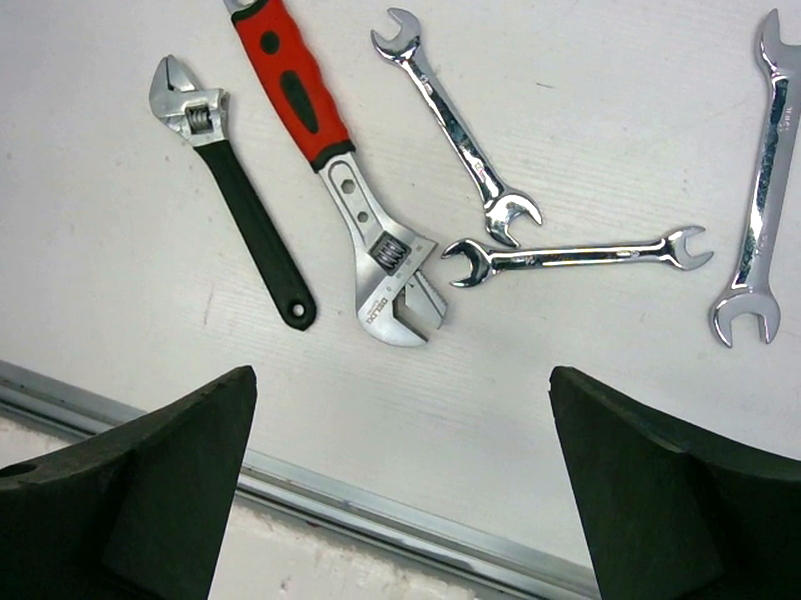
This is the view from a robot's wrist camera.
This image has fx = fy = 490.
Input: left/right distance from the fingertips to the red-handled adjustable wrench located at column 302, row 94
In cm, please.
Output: Left: 5.7cm.
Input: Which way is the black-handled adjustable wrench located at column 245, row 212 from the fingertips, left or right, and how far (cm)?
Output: Left: 9.8cm.
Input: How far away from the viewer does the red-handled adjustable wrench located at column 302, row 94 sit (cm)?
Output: About 28.6cm.
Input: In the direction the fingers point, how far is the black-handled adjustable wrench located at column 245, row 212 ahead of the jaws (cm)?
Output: About 16.6cm.
